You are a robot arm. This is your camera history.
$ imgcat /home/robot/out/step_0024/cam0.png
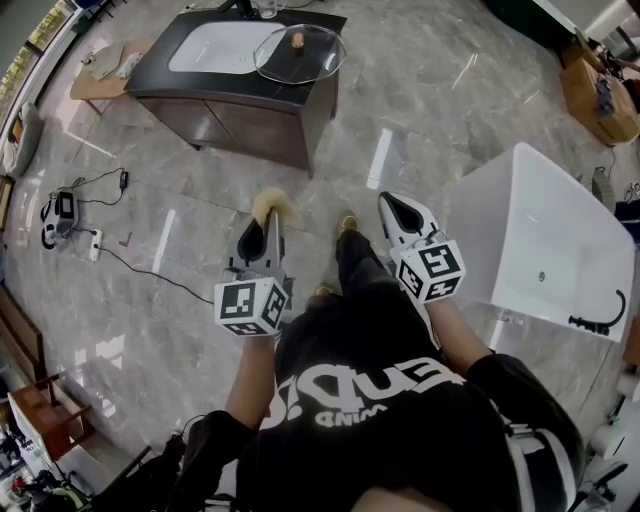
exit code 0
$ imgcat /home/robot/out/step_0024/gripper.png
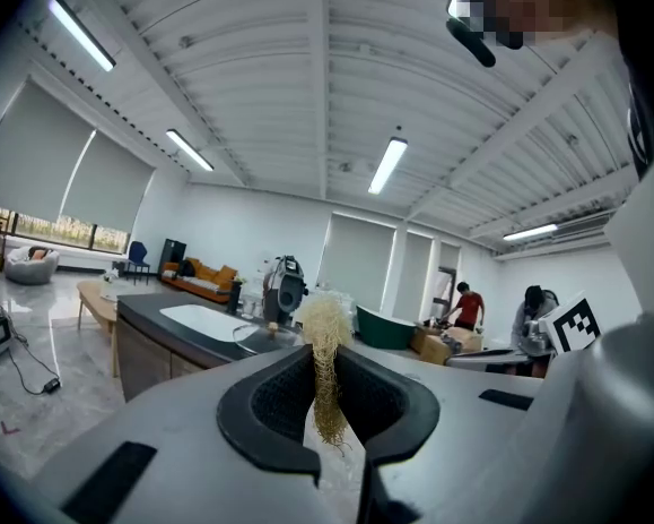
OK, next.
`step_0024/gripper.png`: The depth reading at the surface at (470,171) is 1.7 m.
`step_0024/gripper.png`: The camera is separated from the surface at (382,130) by 1.7 m.
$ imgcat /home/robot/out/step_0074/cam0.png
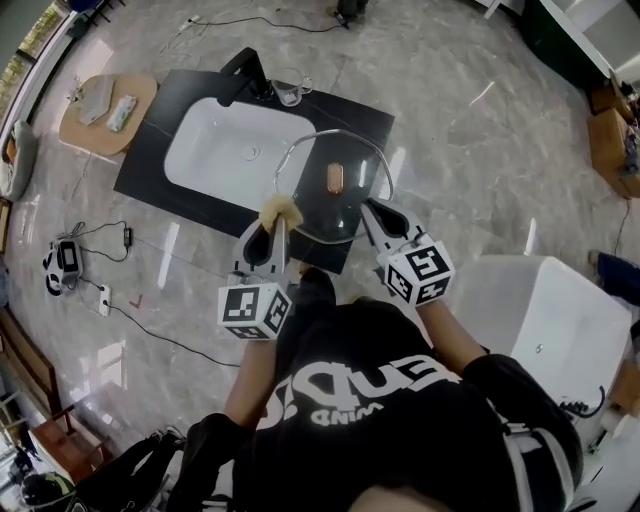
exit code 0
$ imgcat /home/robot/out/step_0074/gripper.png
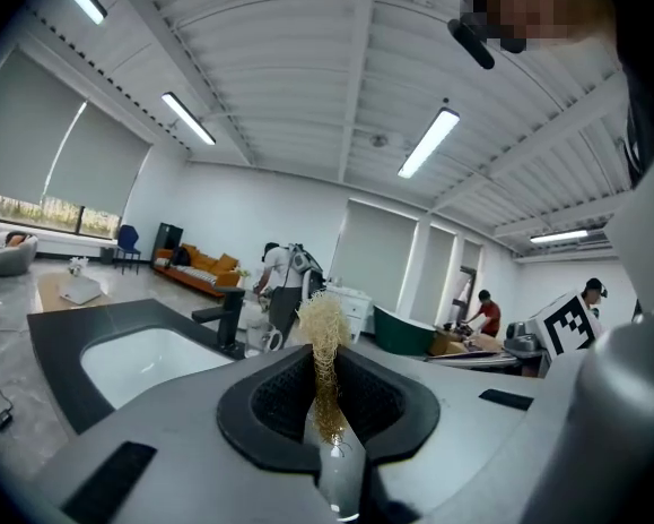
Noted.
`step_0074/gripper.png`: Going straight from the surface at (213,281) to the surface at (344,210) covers 2.7 m.
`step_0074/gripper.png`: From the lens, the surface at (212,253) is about 3.1 m away.
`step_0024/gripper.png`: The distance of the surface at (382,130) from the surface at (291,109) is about 1.1 m.
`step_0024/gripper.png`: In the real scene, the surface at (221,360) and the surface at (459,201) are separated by 3.8 m, point to point.
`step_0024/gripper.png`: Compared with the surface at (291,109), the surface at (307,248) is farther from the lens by 2.1 m.
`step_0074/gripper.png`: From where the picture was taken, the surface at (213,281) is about 2.4 m away.
